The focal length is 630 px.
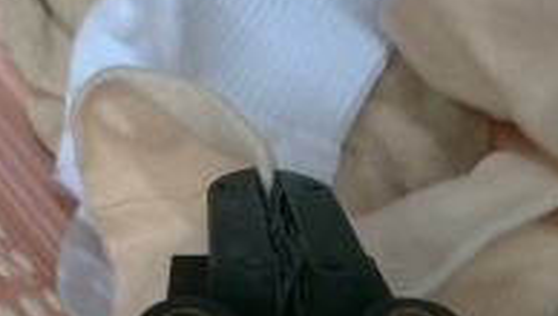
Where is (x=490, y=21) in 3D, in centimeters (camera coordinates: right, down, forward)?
(5.0, -3.3, 15.8)

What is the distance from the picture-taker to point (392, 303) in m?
0.077

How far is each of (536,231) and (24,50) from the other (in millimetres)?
151

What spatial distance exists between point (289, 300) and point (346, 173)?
0.110 m

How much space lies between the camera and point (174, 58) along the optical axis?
166mm

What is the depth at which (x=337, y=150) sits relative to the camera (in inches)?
7.24

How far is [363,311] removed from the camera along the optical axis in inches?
3.07

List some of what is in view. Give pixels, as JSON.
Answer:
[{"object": "peach sock", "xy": [156, 147]}]

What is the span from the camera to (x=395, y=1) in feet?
0.576

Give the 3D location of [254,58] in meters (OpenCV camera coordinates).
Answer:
(-0.008, -0.029, 0.184)

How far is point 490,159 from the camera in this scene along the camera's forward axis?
171 mm

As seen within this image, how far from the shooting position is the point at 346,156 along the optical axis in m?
0.191

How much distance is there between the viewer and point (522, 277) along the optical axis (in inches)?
6.04

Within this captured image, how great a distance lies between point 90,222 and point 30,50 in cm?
5.6

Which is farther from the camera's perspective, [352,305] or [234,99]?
[234,99]

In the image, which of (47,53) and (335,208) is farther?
(47,53)

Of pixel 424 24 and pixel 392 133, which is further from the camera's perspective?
pixel 392 133

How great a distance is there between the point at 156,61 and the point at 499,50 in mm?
87
